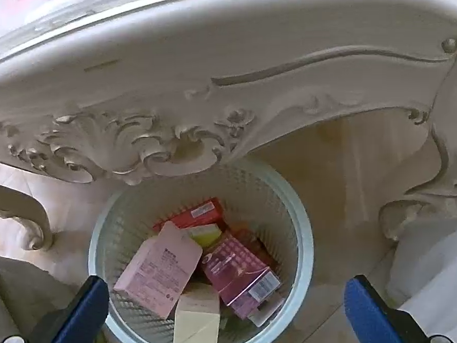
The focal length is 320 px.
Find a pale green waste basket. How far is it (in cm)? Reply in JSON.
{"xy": [302, 261], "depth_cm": 30.3}
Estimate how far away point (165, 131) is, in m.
0.250
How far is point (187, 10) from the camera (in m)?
0.121
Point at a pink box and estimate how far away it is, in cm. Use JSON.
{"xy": [159, 271], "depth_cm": 34.5}
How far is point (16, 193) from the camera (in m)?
0.489
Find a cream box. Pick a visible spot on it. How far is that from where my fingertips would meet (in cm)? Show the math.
Where the fingertips would meet: at (231, 279), depth ≈ 12.9 cm
Cream box: at (197, 317), depth ≈ 30.9 cm
Forward = object depth - fingertip depth = 30.9 - 12.9 = 18.0 cm
Right of the fingertips ≈ -3.4 cm
Down from the fingertips ≈ 9.4 cm
Total distance = √(forward² + right² + down²) = √(18.0² + (-3.4)² + 9.4²) = 20.6 cm
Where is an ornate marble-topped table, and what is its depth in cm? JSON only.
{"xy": [202, 24], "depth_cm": 12.8}
